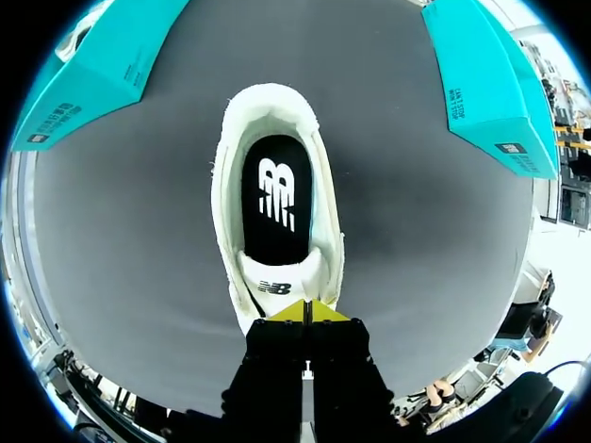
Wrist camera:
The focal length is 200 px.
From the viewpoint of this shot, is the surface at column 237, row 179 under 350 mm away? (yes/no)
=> Yes.
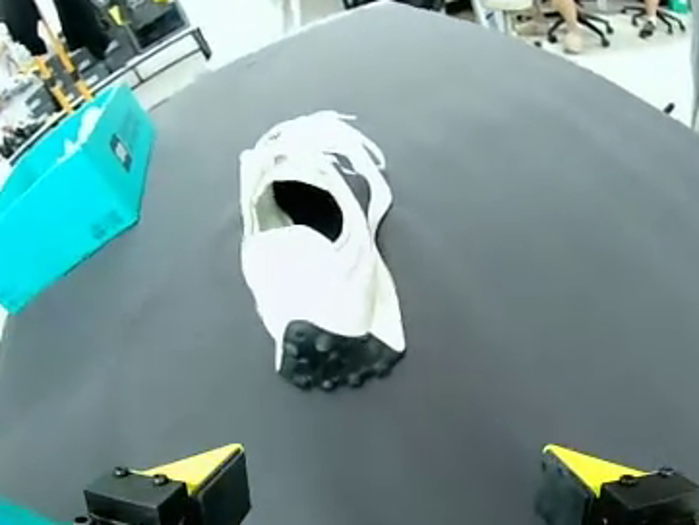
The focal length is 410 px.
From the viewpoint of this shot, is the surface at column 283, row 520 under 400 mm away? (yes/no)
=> Yes.
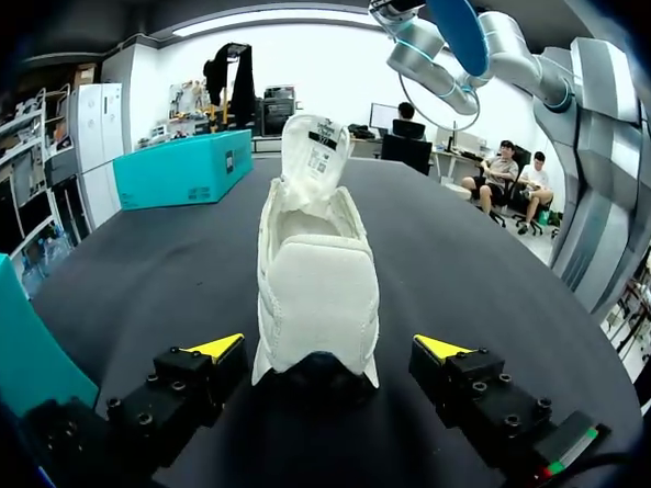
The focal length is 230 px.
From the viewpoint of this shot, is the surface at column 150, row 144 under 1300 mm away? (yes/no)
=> No.
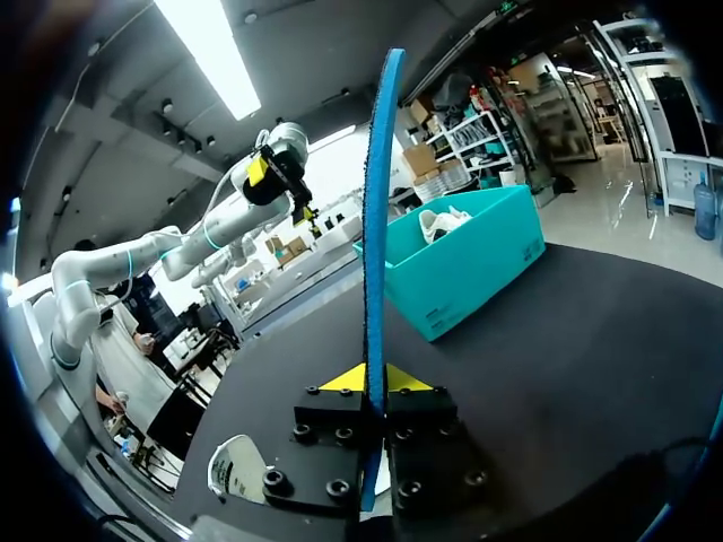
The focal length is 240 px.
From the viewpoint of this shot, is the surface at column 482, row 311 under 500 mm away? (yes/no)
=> Yes.
